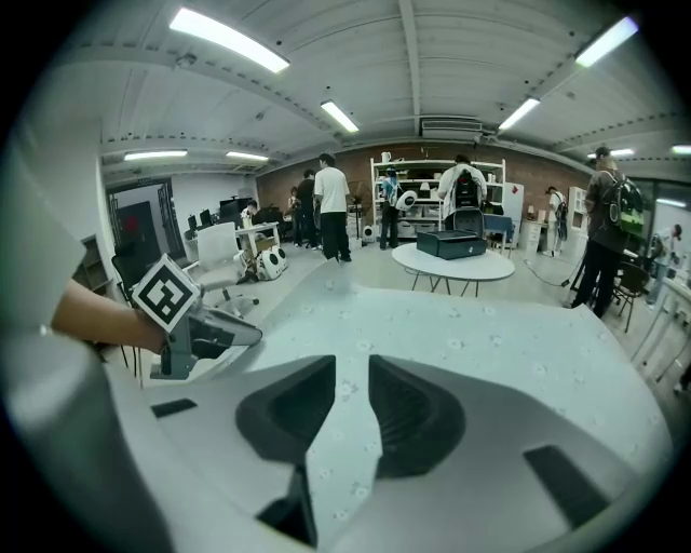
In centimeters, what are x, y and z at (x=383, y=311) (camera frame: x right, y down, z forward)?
(6.4, 7.3, 31.7)

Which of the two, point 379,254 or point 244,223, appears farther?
point 379,254

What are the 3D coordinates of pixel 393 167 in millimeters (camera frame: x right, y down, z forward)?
(974, -2497, 3333)

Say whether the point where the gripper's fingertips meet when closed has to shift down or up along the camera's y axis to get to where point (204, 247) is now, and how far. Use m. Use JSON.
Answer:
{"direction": "up", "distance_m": 0.339}

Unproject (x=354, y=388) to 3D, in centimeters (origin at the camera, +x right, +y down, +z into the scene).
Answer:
(0.4, 14.4, 18.3)

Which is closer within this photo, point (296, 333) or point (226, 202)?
point (296, 333)

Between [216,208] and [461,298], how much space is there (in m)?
6.228

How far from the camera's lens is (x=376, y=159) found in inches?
147.50

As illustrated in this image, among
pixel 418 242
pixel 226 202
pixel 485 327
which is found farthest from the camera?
pixel 226 202

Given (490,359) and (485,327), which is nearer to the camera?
(490,359)

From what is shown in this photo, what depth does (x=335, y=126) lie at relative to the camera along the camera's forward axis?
298.4 cm

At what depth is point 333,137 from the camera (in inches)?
124.87

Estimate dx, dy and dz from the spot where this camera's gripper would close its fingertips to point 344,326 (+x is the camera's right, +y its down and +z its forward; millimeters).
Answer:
(-5, 41, 181)

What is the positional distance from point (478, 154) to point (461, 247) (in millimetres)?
4392

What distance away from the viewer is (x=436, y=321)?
0.902ft

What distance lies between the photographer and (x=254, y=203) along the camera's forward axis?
109.08 inches

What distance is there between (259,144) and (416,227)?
4519 mm

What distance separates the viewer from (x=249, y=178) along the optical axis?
4812 millimetres

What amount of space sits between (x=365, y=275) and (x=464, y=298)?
184.3 cm

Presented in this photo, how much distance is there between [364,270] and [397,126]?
142.39 inches

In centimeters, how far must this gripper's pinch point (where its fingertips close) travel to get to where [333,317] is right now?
21.1

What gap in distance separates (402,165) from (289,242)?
12.355 feet

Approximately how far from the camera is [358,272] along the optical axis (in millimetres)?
2282

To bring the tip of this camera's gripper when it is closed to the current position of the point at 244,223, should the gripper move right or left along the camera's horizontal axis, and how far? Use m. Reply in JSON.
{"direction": "left", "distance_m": 1.588}

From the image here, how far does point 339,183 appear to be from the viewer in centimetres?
208.0

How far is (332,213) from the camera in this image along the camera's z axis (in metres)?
2.130

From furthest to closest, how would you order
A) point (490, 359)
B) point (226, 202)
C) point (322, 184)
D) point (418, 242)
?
point (226, 202)
point (322, 184)
point (418, 242)
point (490, 359)
